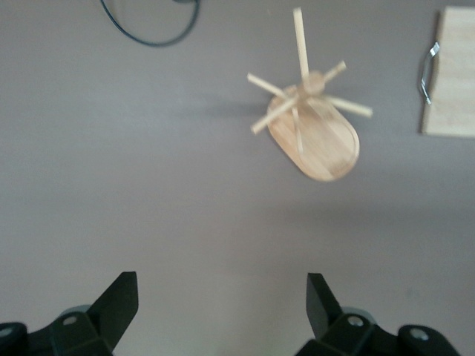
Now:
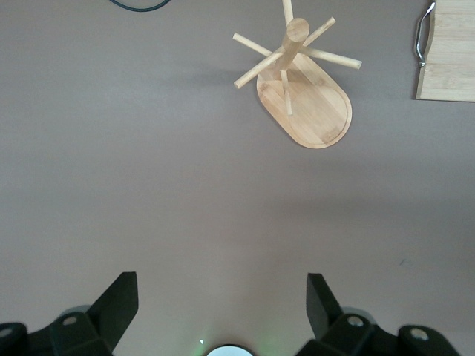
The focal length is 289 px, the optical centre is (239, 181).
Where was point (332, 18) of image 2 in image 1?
[342, 62]
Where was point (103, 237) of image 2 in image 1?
[111, 263]
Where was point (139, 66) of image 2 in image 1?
[152, 97]
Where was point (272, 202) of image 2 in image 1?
[279, 232]
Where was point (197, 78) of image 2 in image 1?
[209, 110]
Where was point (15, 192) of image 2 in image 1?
[26, 216]
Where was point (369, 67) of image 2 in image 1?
[376, 102]
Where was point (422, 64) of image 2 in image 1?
[428, 101]
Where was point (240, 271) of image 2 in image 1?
[247, 299]
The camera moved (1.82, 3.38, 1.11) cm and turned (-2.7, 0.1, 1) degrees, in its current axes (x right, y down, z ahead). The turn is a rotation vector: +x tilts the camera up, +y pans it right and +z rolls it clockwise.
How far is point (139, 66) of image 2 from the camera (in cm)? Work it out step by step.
In image 1: (152, 97)
Lens distortion: small
Corrected for the turn = (152, 97) rotated by (2.7, -0.1, -1) degrees = (149, 84)
Disparity in y = 84 - 66 = 18 px
Pixels from centre = 84 - 181 = -97 px
Depth = (focal length * move down - pixels from centre * move ahead) / disparity = (289 * 3.38 - (-97) * 1.11) / 18 = (976.82 - (-107.67)) / 18 = 1084.49 / 18 = 60.2 cm
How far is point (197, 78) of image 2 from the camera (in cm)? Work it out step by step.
In image 1: (209, 110)
Lens distortion: small
Corrected for the turn = (209, 110) rotated by (2.7, -0.1, -1) degrees = (207, 96)
Disparity in y = 96 - 78 = 18 px
Pixels from centre = 96 - 181 = -85 px
Depth = (focal length * move down - pixels from centre * move ahead) / disparity = (289 * 3.38 - (-85) * 1.11) / 18 = (976.82 - (-94.35)) / 18 = 1071.17 / 18 = 59.5 cm
